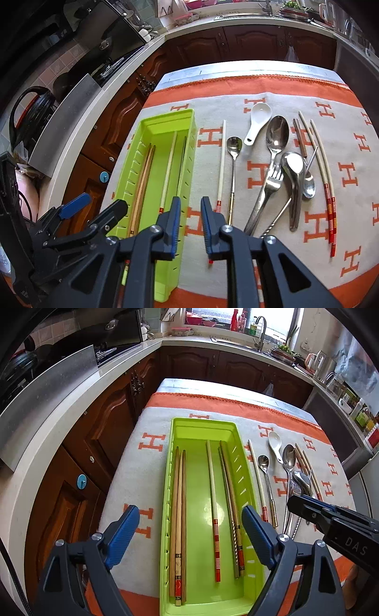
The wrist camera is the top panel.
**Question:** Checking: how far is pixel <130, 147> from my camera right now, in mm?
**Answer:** 249 millimetres

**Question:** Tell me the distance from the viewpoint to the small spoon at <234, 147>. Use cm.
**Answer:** 22.3 centimetres

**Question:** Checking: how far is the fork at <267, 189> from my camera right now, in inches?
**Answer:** 6.6 inches

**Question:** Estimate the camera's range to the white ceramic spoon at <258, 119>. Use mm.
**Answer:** 234 millimetres

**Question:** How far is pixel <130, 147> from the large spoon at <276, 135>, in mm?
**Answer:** 250 millimetres

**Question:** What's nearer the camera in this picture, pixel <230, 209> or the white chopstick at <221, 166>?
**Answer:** pixel <230, 209>

